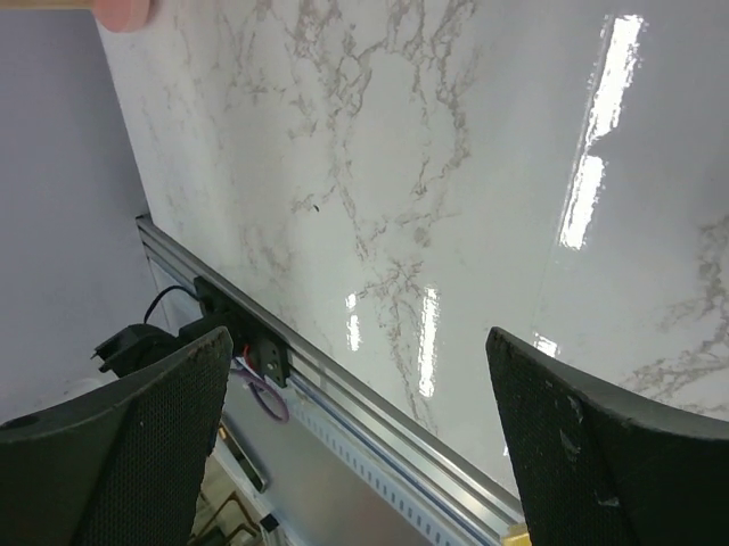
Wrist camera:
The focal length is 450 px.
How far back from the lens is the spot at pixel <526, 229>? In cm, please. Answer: The spot at pixel <526, 229> sits about 22.2 centimeters away.
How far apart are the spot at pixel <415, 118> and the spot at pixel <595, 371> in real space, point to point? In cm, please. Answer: roughly 16.3 centimeters
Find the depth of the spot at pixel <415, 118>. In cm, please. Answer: Estimated at 24.5 centimeters.
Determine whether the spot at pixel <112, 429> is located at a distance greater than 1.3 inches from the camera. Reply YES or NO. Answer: YES
